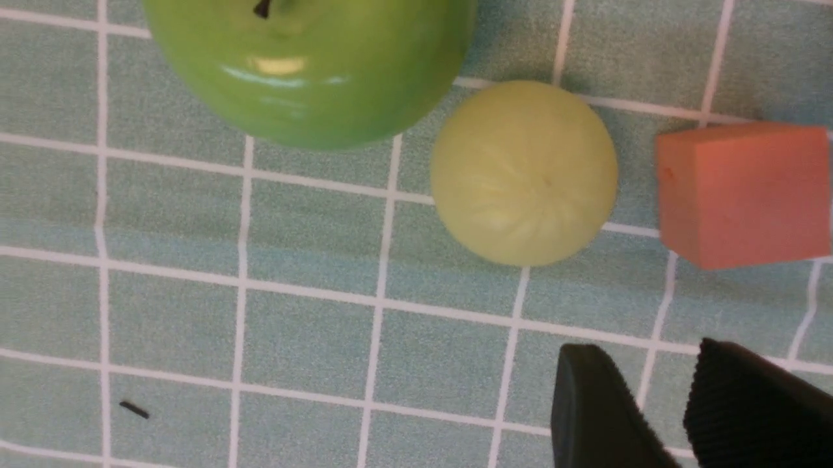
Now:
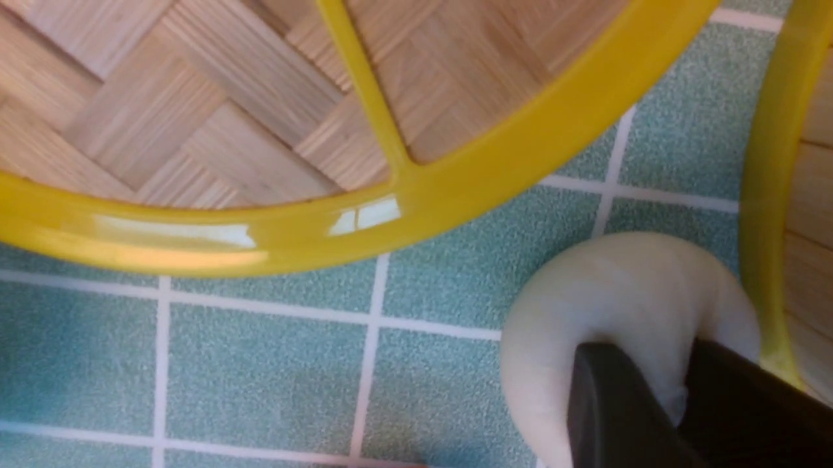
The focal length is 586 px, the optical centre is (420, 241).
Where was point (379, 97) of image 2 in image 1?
out of view
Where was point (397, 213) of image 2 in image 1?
out of view
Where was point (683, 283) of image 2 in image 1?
out of view
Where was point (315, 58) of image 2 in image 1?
out of view
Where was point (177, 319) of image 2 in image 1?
out of view
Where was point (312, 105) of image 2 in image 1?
out of view
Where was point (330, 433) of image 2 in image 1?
[688, 88]
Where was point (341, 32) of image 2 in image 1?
out of view
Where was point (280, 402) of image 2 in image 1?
[651, 58]
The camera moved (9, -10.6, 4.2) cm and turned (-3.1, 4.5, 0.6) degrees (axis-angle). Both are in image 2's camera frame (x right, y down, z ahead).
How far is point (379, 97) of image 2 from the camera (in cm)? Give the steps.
Match in image 1: out of view, so can't triangulate
Depth by eye ≈ 10.2 cm
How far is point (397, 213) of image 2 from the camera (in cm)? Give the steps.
Match in image 1: out of view, so can't triangulate
Depth by eye ≈ 10.9 cm
